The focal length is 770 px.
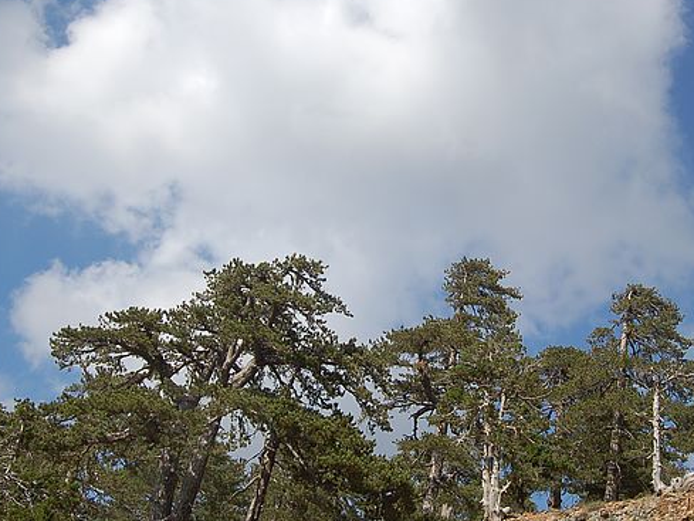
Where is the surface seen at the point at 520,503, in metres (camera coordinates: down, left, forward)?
(9.42, -6.74, 29.70)

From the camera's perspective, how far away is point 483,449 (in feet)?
84.4

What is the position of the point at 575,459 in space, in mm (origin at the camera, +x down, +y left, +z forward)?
(7868, -9051, 30030)

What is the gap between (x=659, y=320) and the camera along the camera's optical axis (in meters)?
32.3

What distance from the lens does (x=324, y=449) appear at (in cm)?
2390

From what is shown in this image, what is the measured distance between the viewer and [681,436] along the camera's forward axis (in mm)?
25296

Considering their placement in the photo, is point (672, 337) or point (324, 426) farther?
point (672, 337)

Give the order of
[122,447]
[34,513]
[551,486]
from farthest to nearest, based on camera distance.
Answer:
[551,486], [122,447], [34,513]

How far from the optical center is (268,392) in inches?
1048

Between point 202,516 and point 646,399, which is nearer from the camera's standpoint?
point 646,399

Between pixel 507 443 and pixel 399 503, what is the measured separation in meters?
3.93

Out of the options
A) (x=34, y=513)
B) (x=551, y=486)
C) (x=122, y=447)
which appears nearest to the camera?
(x=34, y=513)

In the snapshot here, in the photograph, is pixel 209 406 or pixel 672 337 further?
pixel 672 337

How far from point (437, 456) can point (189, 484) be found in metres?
9.84

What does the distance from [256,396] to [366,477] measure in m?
4.13

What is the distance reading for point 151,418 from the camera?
2478cm

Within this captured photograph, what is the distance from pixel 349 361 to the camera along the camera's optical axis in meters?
28.5

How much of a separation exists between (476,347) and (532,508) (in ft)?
24.3

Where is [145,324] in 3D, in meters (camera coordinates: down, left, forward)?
(2.20, 6.86, 27.53)

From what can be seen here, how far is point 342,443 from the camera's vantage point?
23.8 m

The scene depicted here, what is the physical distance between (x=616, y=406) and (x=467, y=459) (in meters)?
6.11

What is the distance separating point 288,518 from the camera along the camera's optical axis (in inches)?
1420

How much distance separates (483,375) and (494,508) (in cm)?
462
